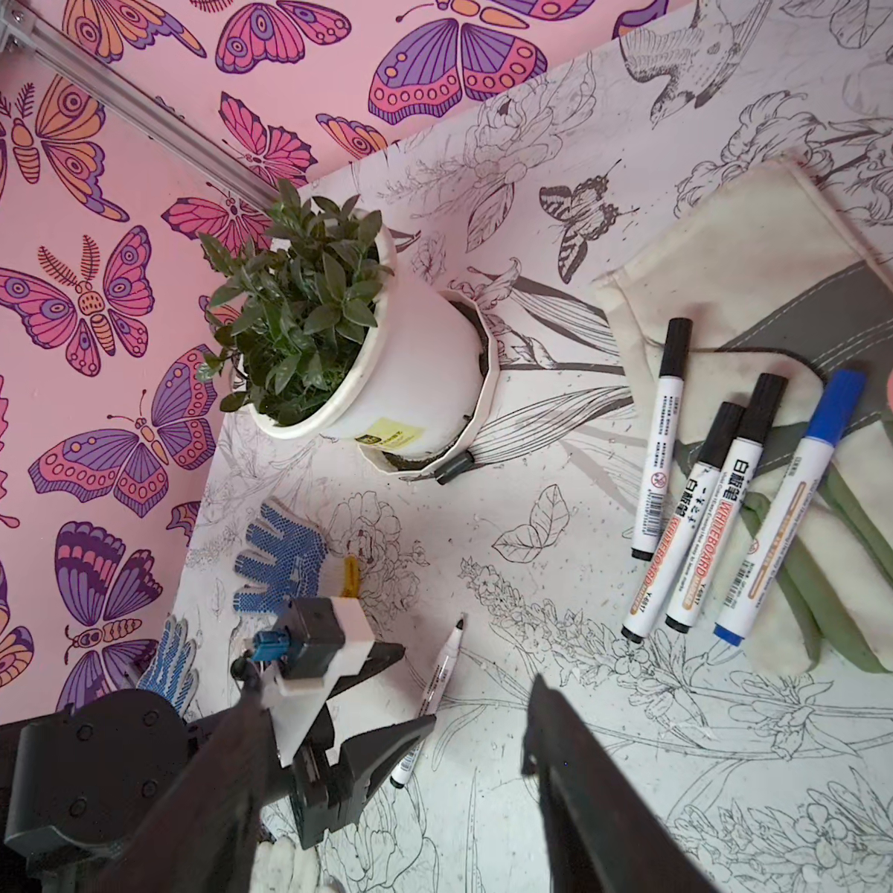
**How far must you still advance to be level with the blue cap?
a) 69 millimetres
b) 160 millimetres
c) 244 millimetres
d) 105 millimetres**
b

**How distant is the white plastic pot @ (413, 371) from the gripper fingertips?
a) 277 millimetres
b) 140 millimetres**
a

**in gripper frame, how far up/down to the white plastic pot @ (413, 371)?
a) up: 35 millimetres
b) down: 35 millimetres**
b

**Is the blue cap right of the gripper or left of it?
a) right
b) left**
a

